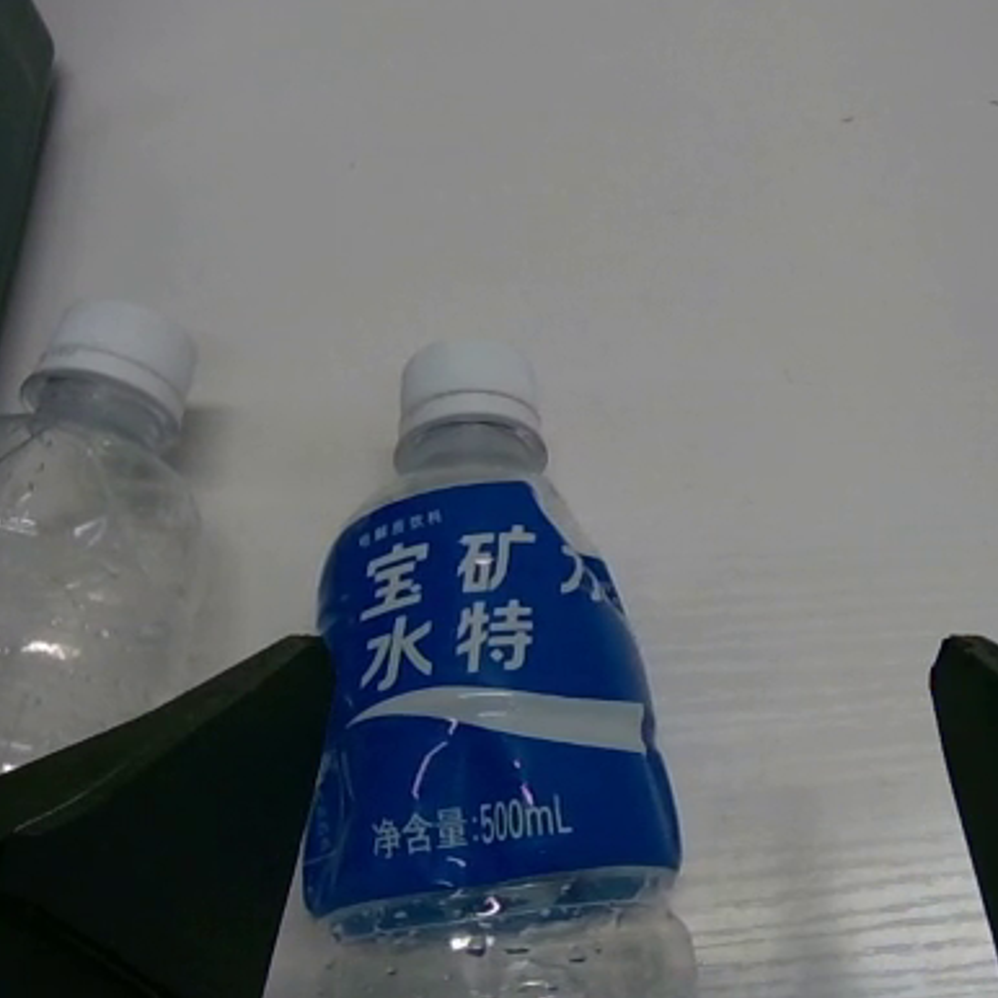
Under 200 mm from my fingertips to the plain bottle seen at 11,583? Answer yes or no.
Yes
